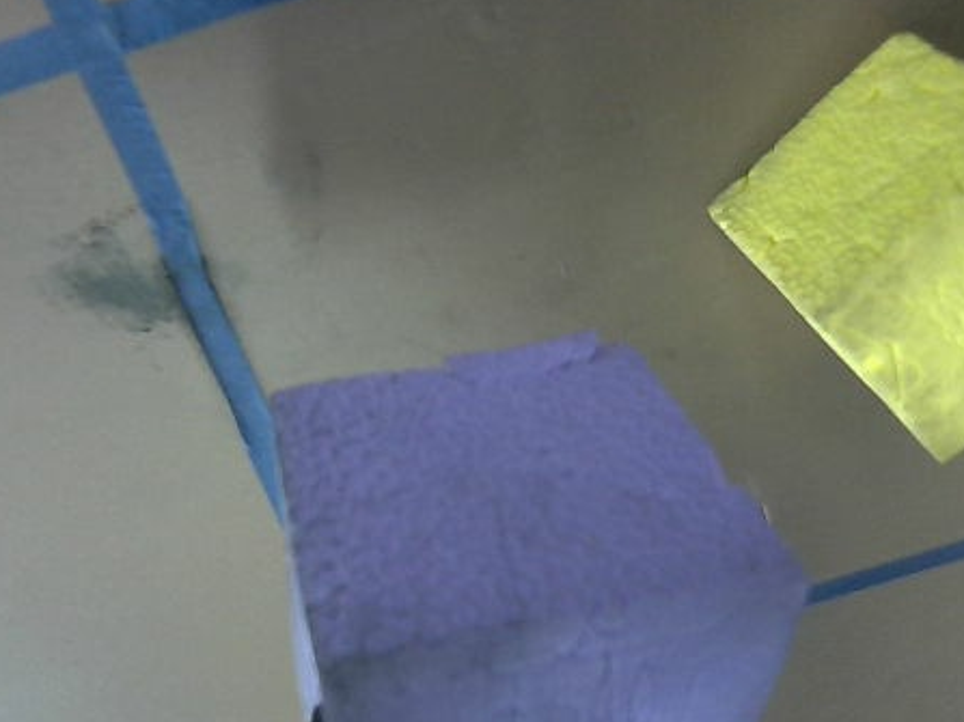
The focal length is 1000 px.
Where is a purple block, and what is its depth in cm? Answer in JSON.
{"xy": [548, 602], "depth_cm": 10.7}
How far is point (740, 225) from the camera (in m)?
0.239
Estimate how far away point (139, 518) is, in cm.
27.7
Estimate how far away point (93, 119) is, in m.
0.215
